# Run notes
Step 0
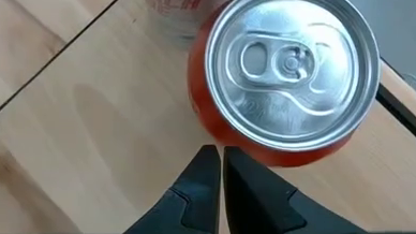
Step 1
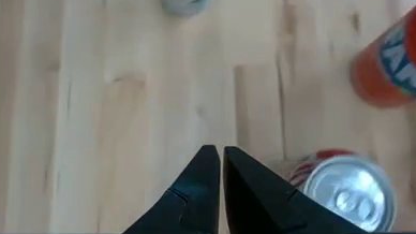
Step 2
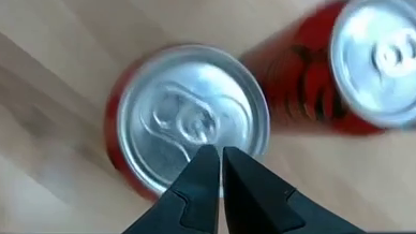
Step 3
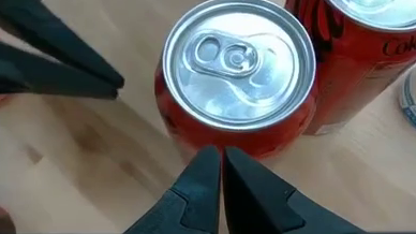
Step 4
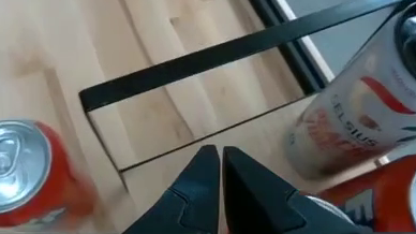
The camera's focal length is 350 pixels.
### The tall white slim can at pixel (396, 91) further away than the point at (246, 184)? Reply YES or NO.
YES

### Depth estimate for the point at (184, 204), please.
Somewhere near 0.068 metres.

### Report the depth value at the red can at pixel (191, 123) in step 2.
0.122 metres.

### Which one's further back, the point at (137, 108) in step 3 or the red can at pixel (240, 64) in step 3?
It would be the point at (137, 108) in step 3.

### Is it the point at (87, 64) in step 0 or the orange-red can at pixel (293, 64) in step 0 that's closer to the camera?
The nearer one is the orange-red can at pixel (293, 64) in step 0.

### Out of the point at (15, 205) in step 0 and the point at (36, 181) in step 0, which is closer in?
The point at (36, 181) in step 0, it seems.

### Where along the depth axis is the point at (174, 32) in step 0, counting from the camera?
It's 0.198 metres away.

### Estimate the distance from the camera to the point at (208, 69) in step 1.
The camera is 0.350 metres from the point at (208, 69) in step 1.

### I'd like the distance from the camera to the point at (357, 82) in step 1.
It's roughly 0.337 metres from the lens.

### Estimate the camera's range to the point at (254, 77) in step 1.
It's about 0.349 metres away.

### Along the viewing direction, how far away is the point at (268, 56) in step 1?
I'd say 0.353 metres.

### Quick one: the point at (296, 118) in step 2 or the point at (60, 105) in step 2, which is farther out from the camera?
The point at (60, 105) in step 2 is further.

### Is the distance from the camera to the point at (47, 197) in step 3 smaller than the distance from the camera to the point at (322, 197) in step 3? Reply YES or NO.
NO

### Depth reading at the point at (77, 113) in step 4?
Around 0.333 metres.

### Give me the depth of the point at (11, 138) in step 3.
That's 0.290 metres.

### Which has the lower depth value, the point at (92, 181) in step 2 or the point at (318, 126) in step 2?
Closer: the point at (318, 126) in step 2

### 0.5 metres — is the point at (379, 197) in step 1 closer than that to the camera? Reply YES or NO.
YES

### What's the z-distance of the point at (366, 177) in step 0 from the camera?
Depth: 0.228 metres.

